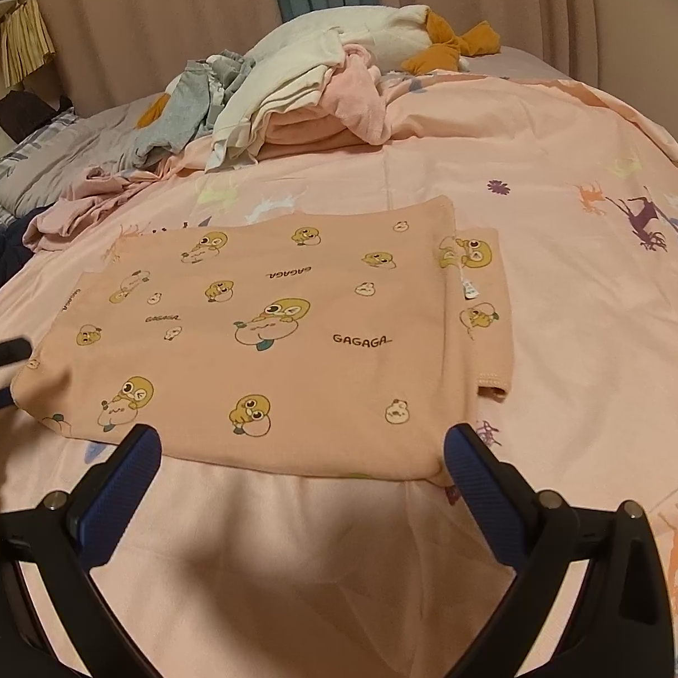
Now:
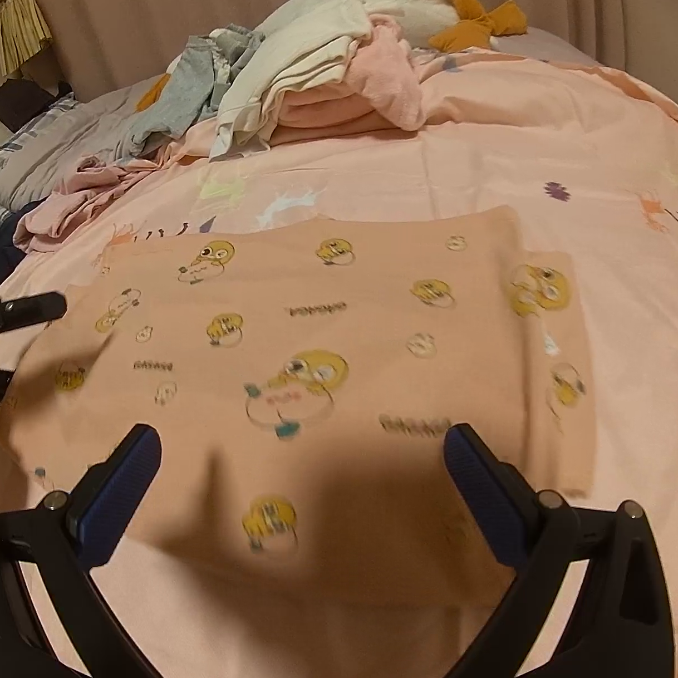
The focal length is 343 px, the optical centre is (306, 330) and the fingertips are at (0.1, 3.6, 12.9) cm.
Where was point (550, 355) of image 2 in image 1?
[471, 298]
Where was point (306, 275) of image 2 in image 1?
[283, 252]
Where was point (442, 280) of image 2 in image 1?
[387, 252]
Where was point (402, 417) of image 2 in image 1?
[350, 336]
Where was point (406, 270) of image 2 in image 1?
[360, 246]
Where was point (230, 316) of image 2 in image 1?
[224, 282]
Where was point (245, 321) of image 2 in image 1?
[235, 284]
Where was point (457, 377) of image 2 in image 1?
[392, 309]
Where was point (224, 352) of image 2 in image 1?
[218, 305]
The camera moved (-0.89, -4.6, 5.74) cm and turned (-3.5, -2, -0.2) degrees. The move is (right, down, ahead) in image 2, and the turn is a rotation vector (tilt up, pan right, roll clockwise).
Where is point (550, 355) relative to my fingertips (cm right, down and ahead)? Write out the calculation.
Match in image 1: (471, 298)
Lens distortion: too large to triangulate
Estimated depth ≈ 13.9 cm
Right of the camera ≈ 12.2 cm
Down from the camera ≈ 1.3 cm
From the fingertips = (right, down, depth) - fingertips = (12.2, 1.3, 13.9) - (0.1, 3.6, 12.9) = (12.1, -2.3, 1.0) cm
Between the fingers? no
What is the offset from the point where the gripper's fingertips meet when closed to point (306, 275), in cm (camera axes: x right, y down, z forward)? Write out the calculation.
Match in image 1: (283, 252)
Lens distortion: small
Corrected for the turn = (283, 252) rotated by (3.5, 2, 0.2) degrees = (295, 230)
Shift in y = 230 - 275 = -45 px
Pixels from centre = 230 - 330 = -100 px
Depth = (focal length * move down - pixels from centre * move ahead) / shift = (343 * (-4.6) - (-100) * 5.74) / (-45) = (-1577.8 - (-574)) / (-45) = -1003.8 / (-45) = 22.3 cm
Right of the camera = (x - centre x) * depth / focal length = (306 - 306) * 22.3 / 343 = 0.0 cm
Down from the camera = (y - centre y) * depth / focal length = (275 - 330) * 22.3 / 343 = -3.6 cm
From the fingertips = (right, down, depth) - fingertips = (0.0, -3.6, 22.3) - (0.1, 3.6, 12.9) = (-0.1, -7.2, 9.4) cm
Between the fingers? no
